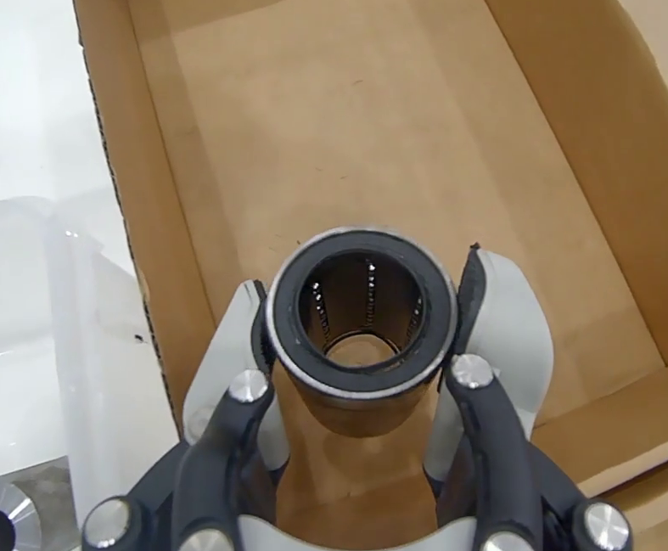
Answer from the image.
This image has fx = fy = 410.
Operator: Give an estimate of the distance between the spot at (487, 348) and the spot at (290, 227).
1) 207 mm 2) 54 mm 3) 84 mm 4) 132 mm
Robot: 4
Operator: Give an estimate of the distance between the spot at (472, 12) and the spot at (624, 481).
1) 365 mm 2) 169 mm 3) 249 mm 4) 115 mm
Robot: 3
Operator: Give an estimate of the distance between the spot at (555, 48) and the spot at (285, 344).
1) 91 mm 2) 198 mm
Robot: 2
Operator: what is distance of the spot at (472, 12) to the camera
1) 228 mm 2) 371 mm
Robot: 1
